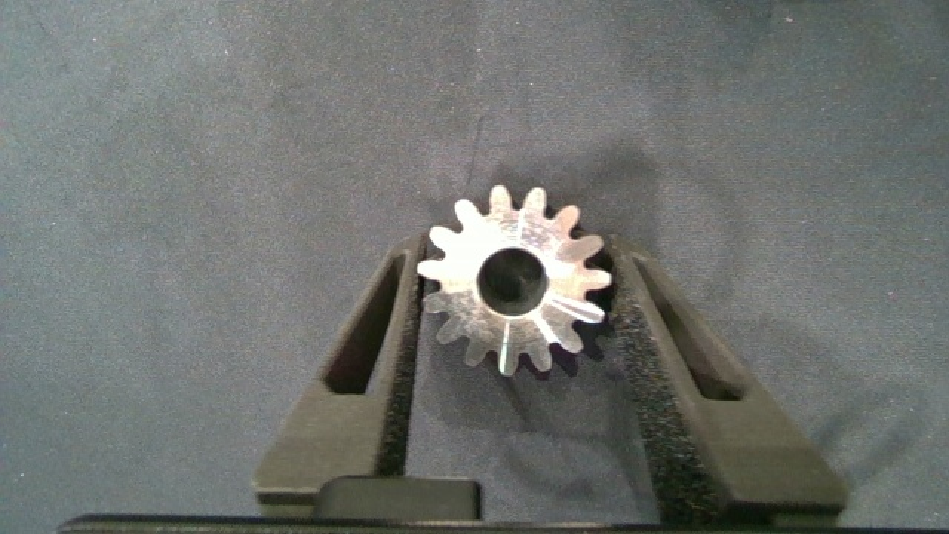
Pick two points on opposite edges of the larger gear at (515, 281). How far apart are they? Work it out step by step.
Physical size ~ 3.8 cm
Endpoints: (500, 185), (528, 355)
Size in the image = sqrt((528 - 500)**2 + (355 - 185)**2) = 172 px
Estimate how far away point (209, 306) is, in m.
0.136
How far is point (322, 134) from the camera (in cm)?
12.8
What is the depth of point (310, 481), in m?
0.064
